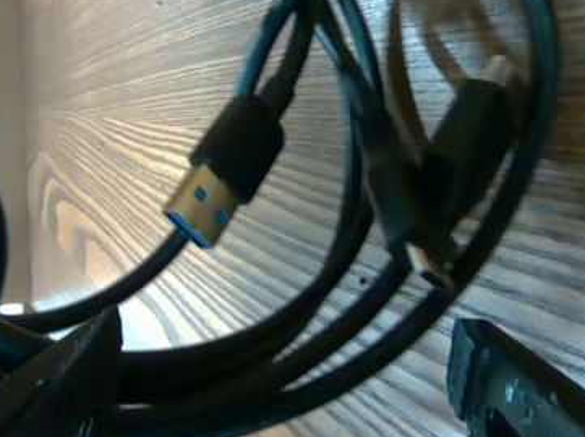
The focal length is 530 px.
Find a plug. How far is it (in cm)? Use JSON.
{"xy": [239, 149], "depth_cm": 12.2}
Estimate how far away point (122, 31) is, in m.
0.366
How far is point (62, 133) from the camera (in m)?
0.538
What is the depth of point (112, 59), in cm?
39.0
